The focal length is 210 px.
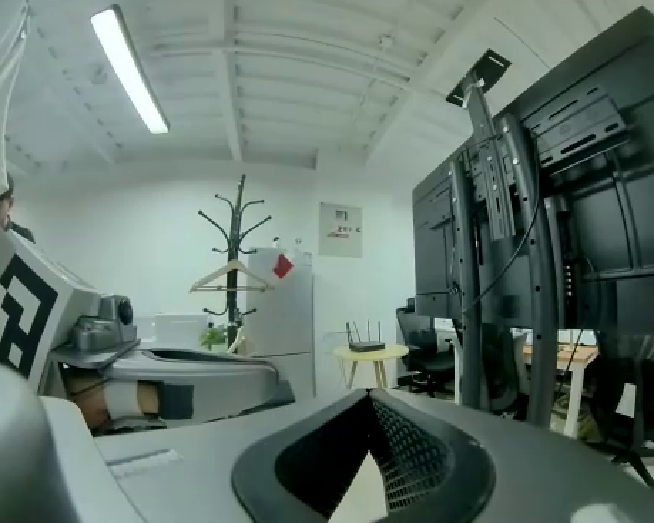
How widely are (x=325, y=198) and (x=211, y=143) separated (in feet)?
5.007

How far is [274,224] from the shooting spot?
2315 millimetres

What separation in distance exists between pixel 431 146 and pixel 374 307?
6.617 feet

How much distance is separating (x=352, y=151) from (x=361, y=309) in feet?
6.222

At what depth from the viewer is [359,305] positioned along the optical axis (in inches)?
84.53

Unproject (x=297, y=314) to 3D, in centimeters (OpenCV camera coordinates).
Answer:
(-24.5, 41.5, 168.0)

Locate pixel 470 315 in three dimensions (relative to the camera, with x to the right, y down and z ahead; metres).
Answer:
(0.356, 0.132, 0.443)

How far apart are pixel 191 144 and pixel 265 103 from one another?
1105mm

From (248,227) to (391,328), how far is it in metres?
1.877

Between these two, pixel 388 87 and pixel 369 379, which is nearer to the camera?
pixel 388 87

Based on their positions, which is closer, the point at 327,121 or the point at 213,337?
the point at 213,337

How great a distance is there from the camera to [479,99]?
1.486ft

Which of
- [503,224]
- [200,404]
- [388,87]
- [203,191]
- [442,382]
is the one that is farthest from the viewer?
[203,191]

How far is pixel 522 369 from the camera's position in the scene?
0.764 metres

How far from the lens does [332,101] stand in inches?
71.36

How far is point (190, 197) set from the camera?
2228 mm

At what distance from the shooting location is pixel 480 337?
425mm

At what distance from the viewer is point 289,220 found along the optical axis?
7.709ft

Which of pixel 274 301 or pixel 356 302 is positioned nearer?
pixel 274 301

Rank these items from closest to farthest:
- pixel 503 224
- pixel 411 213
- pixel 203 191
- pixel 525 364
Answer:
pixel 503 224
pixel 525 364
pixel 203 191
pixel 411 213

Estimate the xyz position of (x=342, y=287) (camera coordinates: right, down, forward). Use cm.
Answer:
(15.5, 25.9, 215.0)

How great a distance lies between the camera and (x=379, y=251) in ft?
7.601

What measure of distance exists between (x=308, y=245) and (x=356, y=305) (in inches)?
31.60
